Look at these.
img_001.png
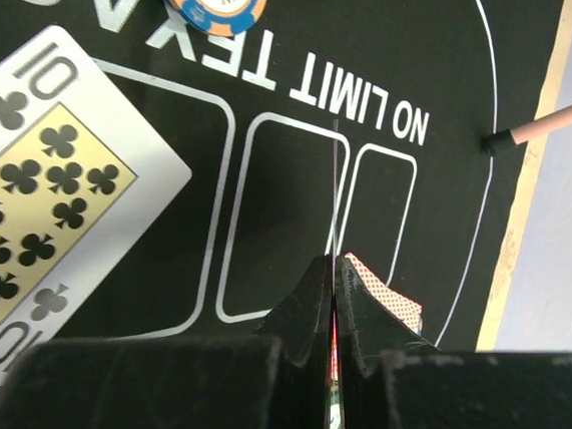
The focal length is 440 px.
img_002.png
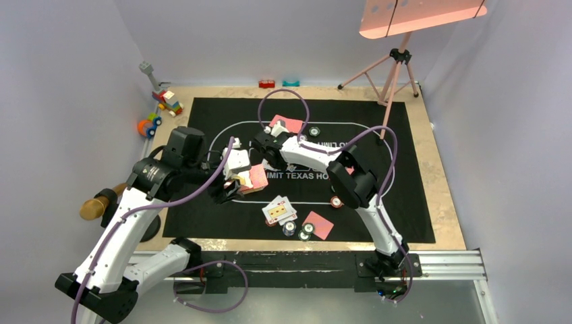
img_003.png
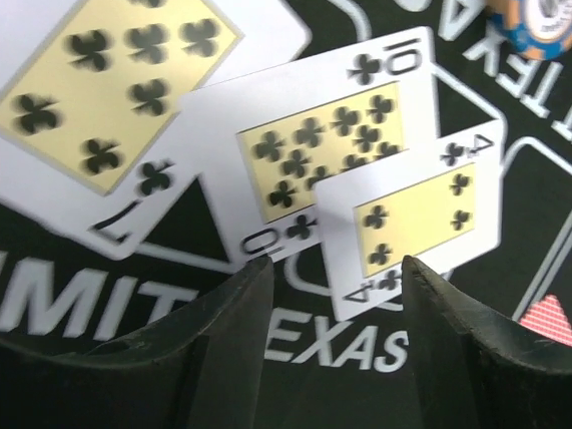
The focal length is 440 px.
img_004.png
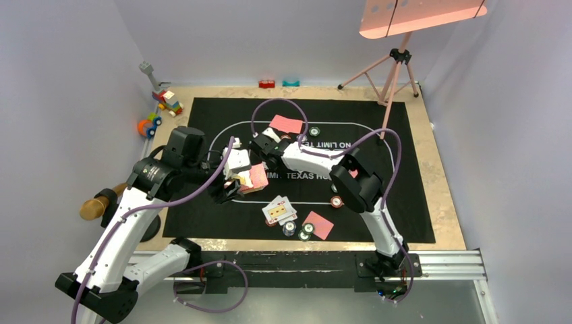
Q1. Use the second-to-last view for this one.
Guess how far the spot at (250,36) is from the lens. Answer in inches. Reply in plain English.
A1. The spot at (250,36) is at a depth of 4.9 in.

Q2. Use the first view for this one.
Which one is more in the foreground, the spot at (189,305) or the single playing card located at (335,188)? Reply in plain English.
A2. Looking at the spot at (189,305) and the single playing card located at (335,188), what sits nearer the lens is the spot at (189,305).

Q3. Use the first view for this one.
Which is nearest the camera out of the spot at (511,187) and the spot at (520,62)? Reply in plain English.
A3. Comparing the spot at (511,187) and the spot at (520,62), the smaller distance from the camera belongs to the spot at (520,62).

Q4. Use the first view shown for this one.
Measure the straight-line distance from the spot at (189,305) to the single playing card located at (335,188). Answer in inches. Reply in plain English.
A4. Measured point to point, the spot at (189,305) and the single playing card located at (335,188) are 3.7 in apart.

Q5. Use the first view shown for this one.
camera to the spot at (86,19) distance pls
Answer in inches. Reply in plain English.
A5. The depth of the spot at (86,19) is 5.1 in.

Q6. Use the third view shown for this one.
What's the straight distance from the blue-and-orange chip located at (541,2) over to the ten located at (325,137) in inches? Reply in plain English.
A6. The distance separating the blue-and-orange chip located at (541,2) and the ten located at (325,137) is roughly 3.4 in.

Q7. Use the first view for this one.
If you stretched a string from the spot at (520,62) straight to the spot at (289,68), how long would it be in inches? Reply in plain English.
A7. The real-world distance between the spot at (520,62) and the spot at (289,68) is approximately 12.1 in.

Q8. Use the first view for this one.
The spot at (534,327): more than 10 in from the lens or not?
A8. yes

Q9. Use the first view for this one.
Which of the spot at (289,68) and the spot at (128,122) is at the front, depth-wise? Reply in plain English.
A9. Of the spot at (289,68) and the spot at (128,122), nearest the camera position is the spot at (128,122).

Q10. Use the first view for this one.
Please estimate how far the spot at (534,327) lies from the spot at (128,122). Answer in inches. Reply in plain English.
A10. The real-world distance between the spot at (534,327) and the spot at (128,122) is approximately 22.5 in.

